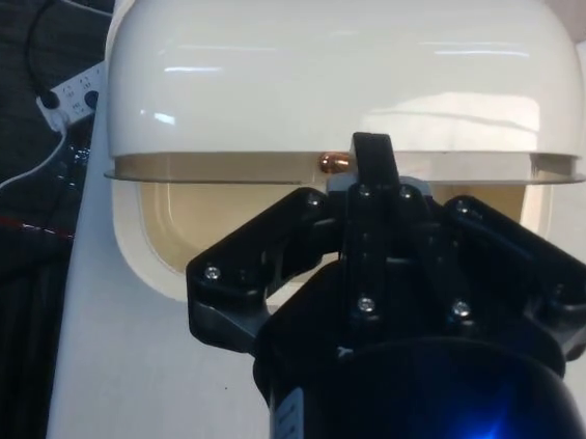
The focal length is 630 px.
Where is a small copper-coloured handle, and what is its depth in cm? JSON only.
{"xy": [333, 163], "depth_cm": 36.9}
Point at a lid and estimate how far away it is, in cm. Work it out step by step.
Location: (231, 90)
Edge pixels: (109, 91), (581, 91)
Span in pixels = 581 − 109 = 472 px
Actual span ≈ 28.3 cm
Distance from the camera = focal length × actual span ÷ span in pixels = 630 × 28.3 ÷ 472 = 37.8 cm
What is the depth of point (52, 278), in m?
1.395
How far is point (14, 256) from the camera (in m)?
1.463
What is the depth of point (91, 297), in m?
0.658
